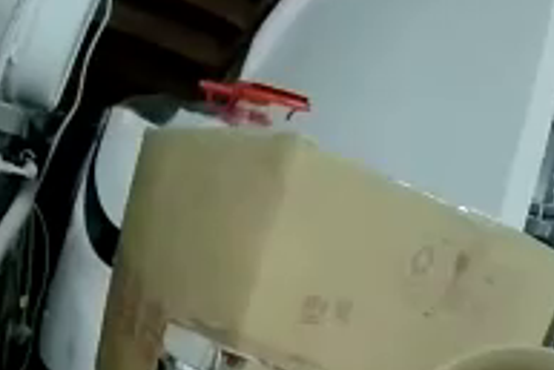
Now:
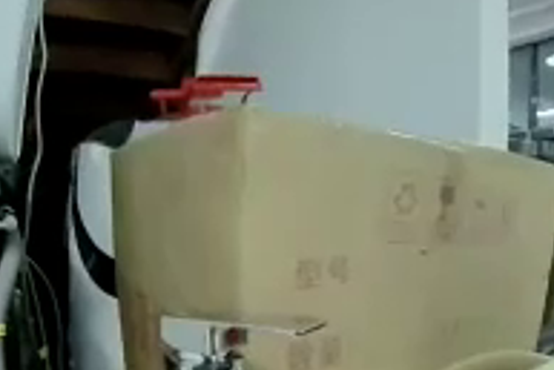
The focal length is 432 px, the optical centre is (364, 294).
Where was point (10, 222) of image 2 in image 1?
[29, 169]
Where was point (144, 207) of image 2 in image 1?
[168, 198]
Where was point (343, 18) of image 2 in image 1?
[399, 57]
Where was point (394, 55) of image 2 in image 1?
[440, 107]
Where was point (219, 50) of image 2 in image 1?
[272, 52]
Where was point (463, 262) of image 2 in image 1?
[459, 329]
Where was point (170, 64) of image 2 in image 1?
[222, 52]
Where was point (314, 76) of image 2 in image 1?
[357, 104]
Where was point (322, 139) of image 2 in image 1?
[361, 184]
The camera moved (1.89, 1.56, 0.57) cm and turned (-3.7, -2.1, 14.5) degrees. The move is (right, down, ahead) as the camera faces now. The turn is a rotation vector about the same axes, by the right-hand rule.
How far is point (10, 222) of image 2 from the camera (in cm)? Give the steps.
Same point in image 1: (29, 169)
Lens distortion: too large to triangulate
Depth ≈ 47.8 cm
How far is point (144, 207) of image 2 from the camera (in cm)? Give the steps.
Same point in image 1: (168, 198)
Lens distortion: too large to triangulate
Depth ≈ 47.7 cm
